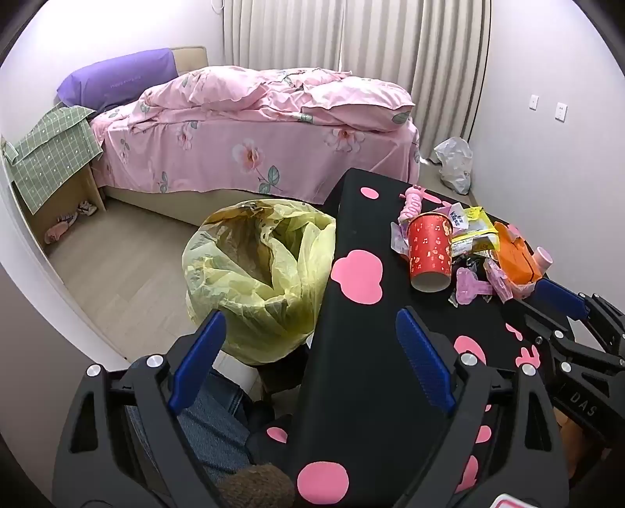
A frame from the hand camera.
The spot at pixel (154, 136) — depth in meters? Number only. 0.794
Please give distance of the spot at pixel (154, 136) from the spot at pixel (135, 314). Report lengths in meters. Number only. 0.753
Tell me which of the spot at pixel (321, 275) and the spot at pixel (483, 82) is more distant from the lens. spot at pixel (483, 82)
